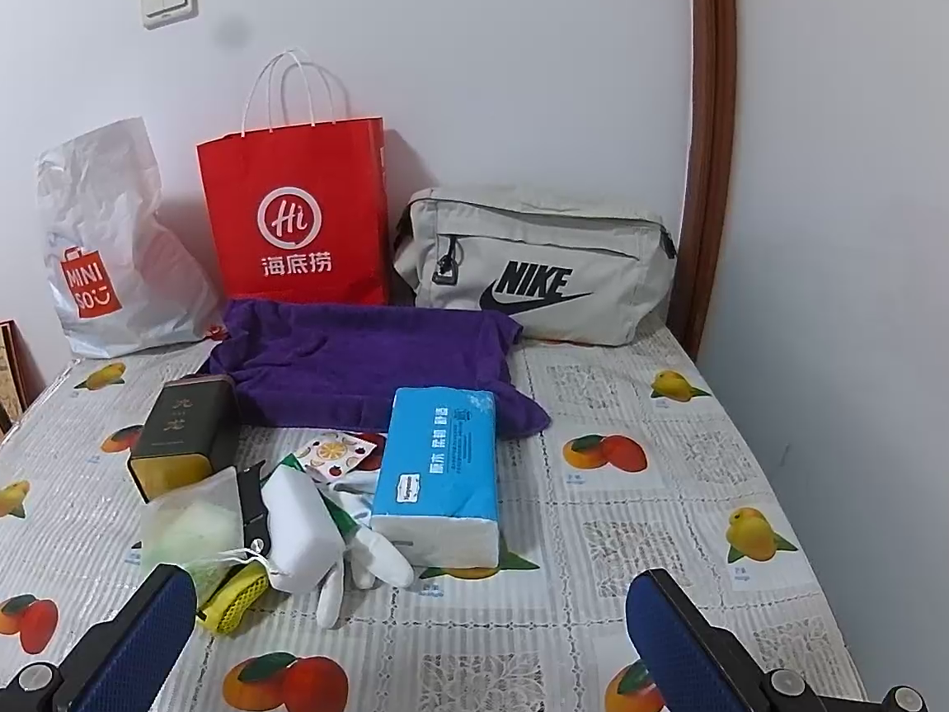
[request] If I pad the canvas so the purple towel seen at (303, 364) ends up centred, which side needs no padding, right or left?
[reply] right
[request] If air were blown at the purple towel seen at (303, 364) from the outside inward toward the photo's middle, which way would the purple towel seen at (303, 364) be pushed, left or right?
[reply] right
